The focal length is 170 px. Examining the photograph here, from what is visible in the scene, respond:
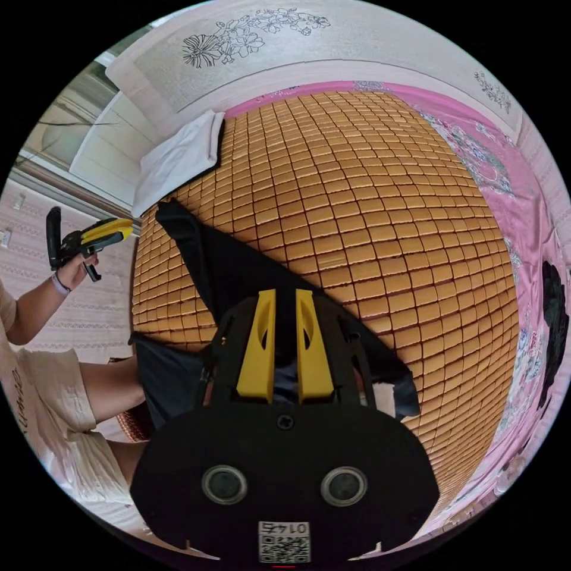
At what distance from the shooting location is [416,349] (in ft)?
0.601

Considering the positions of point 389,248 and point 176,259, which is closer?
point 389,248

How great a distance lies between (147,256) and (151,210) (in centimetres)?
17.8

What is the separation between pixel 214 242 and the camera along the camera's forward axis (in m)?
0.279

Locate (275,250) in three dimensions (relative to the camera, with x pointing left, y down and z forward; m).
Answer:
(0.013, -0.063, 0.256)

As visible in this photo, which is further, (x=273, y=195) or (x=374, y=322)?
(x=273, y=195)

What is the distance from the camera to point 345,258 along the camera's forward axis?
22.6 cm

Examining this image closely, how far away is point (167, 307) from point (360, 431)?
37.9 centimetres

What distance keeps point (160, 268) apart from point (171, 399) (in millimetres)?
300

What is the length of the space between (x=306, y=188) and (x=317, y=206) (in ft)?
0.149

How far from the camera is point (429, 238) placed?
19.5 centimetres

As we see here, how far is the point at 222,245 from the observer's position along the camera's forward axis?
0.274 meters

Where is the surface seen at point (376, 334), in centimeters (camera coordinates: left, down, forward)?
(-12.5, 6.0, 20.2)

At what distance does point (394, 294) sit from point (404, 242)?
8.1 cm

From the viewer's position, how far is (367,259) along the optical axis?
0.218m

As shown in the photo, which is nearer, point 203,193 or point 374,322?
point 374,322

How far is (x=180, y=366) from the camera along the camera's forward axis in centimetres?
27.4

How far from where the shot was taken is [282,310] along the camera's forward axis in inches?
9.14

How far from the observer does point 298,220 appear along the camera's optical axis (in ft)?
0.829

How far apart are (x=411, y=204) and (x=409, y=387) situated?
279 millimetres

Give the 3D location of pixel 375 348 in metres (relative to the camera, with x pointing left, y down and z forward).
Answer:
(-0.121, 0.077, 0.194)
